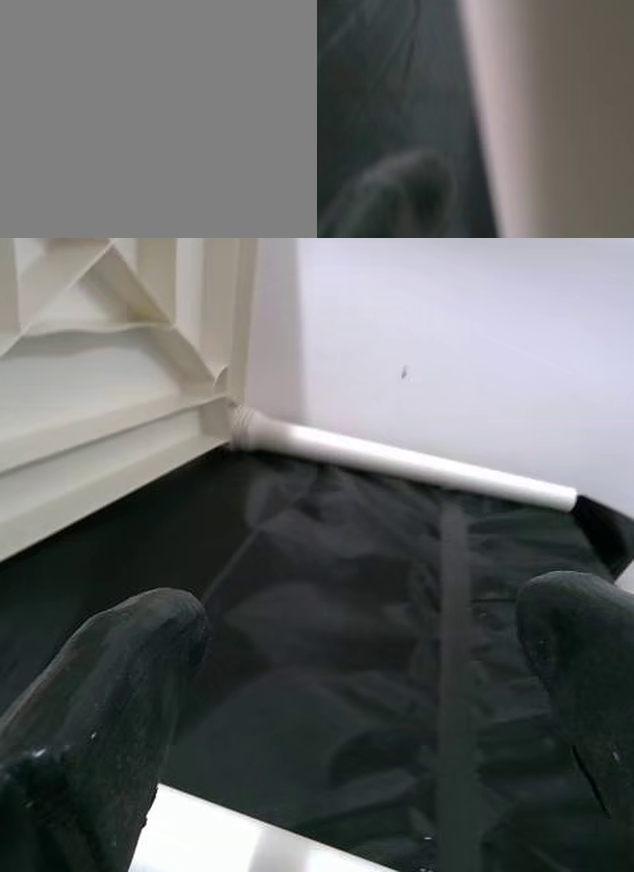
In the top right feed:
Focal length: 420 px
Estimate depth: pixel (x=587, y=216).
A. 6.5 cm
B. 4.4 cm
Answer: A. 6.5 cm
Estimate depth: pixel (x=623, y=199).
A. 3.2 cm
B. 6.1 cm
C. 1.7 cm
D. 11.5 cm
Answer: B. 6.1 cm
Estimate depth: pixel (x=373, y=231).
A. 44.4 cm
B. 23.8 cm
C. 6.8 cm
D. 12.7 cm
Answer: C. 6.8 cm
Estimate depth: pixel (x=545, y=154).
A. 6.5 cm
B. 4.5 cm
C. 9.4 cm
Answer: A. 6.5 cm
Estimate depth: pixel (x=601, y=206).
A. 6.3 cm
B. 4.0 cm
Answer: A. 6.3 cm
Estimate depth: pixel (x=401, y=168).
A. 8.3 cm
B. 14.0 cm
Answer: A. 8.3 cm
